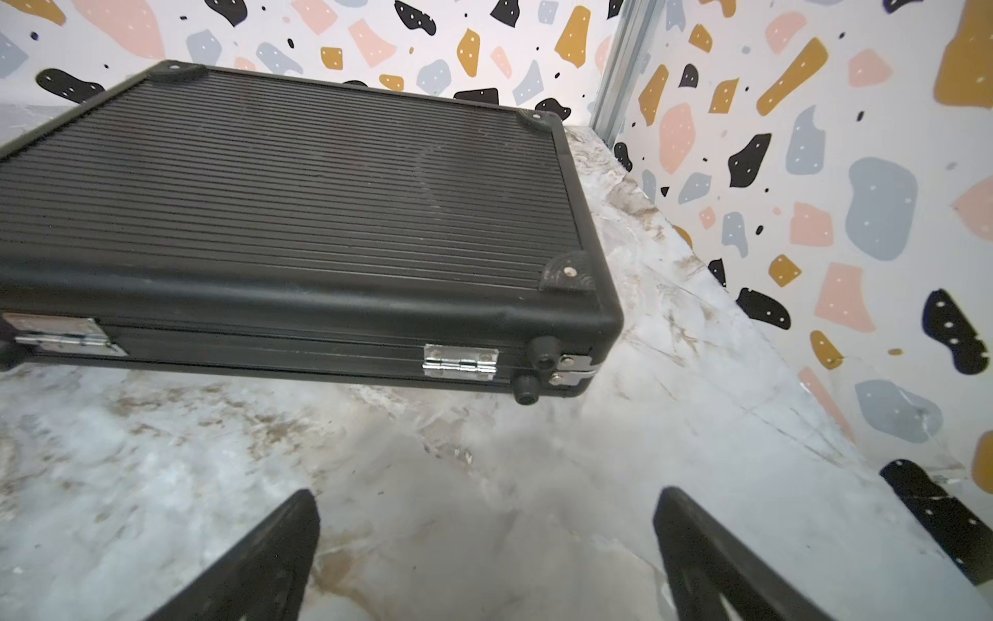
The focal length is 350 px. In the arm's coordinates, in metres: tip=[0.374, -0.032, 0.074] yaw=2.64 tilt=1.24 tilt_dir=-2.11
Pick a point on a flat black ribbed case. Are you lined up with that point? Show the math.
Flat black ribbed case: at (296, 204)
Spot straight below the gripper: (474, 559)
Offset right in the image ≈ -0.094 m
Offset up in the image ≈ 0.117 m
Image right, in the arm's axes = (cos(yaw), sin(yaw)) = (cos(2.64), sin(2.64)) = (-0.877, 0.481)
Image up, in the arm's axes = (-sin(yaw), cos(yaw)) = (-0.481, -0.877)
Move = offset right * image right + offset up * image up = -0.094 * (-0.877, 0.481) + 0.117 * (-0.481, -0.877) = (0.026, -0.148) m
New position = tip + move = (0.374, -0.032) + (0.026, -0.148) = (0.400, -0.180) m
Length of the move = sqrt(0.026^2 + (-0.148)^2) = 0.150 m
Lined up (within 0.02 m)? 0.150 >= 0.02, so no
